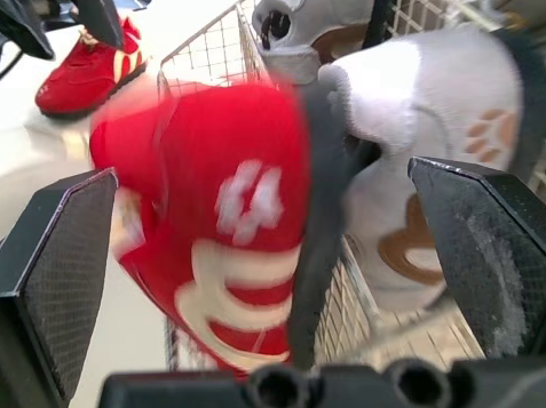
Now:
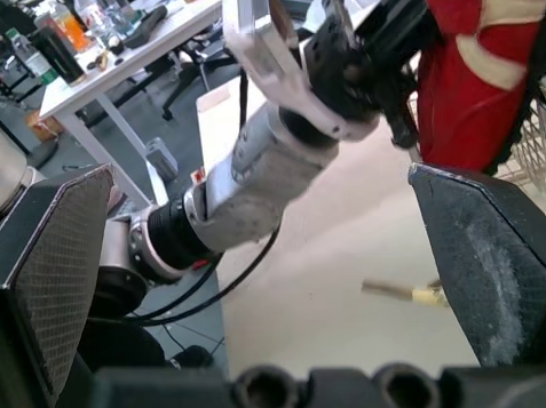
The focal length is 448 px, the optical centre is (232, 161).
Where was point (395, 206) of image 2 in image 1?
hidden
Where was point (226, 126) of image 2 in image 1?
[27, 76]
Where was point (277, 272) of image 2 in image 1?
hidden
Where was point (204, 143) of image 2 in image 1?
out of view
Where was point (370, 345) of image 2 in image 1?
hidden
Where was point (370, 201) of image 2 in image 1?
hidden
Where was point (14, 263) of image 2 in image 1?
on the gripper
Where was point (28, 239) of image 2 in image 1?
on the gripper
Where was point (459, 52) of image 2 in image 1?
moved
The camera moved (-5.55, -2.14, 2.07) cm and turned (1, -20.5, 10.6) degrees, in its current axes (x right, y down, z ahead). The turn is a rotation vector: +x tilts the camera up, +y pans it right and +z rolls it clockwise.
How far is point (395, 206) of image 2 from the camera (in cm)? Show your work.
Match in image 1: hidden, so can't triangulate
Estimated depth ≈ 38.0 cm
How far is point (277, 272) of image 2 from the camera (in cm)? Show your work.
Match in image 1: hidden, so can't triangulate
Estimated depth ≈ 39.0 cm
